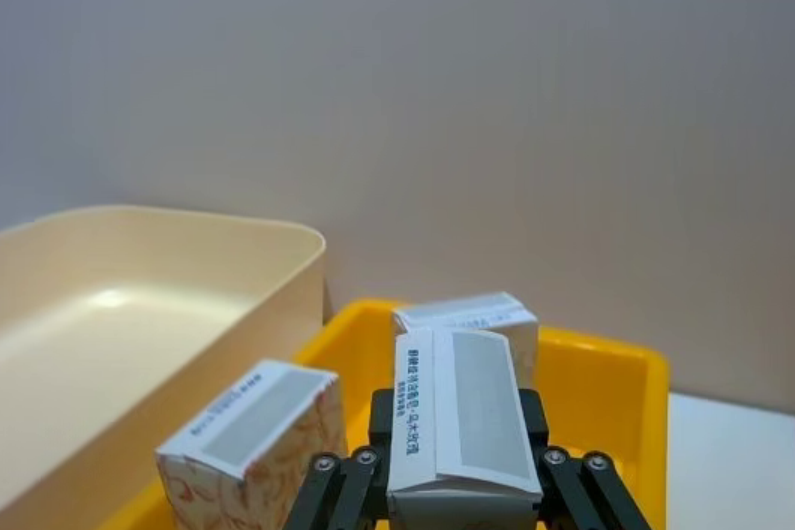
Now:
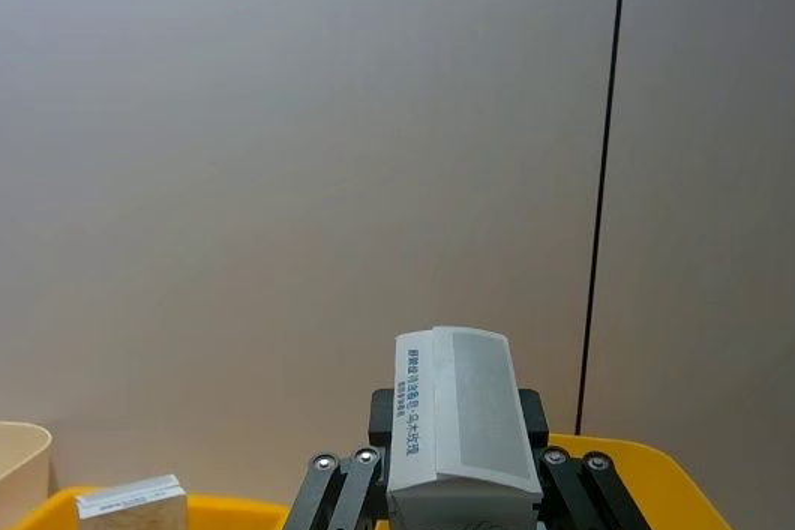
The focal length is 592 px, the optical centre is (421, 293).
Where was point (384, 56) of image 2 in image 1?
out of view
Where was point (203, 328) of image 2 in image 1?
[514, 101]
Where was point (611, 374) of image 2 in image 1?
out of view
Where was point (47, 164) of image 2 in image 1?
out of view
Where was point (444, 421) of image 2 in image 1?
moved
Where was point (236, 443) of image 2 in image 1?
[545, 261]
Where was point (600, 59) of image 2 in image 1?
out of view
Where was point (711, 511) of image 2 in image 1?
out of view
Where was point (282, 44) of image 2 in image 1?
out of view
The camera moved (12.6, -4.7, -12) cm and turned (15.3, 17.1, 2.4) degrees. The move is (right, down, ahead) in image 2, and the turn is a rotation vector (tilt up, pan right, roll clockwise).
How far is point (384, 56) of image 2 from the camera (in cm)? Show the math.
Match in image 1: out of view, so can't triangulate
Estimated depth ≈ 45.2 cm
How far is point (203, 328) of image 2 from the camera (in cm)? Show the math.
Match in image 1: (514, 101)
Lens distortion: small
Without the rotation = (514, 101) rotated by (-15.3, -17.1, -2.4) degrees = (330, 267)
Disparity in x = 330 - 203 = 127 px
Pixels from centre = 330 - 421 = -91 px
Depth = (focal length × move right - pixels from centre × move ahead) / disparity = (592 × 12.6 - (-91) × (-12)) / 127 = (7459.2 - 1092) / 127 = 6367.2 / 127 = 50.1 cm
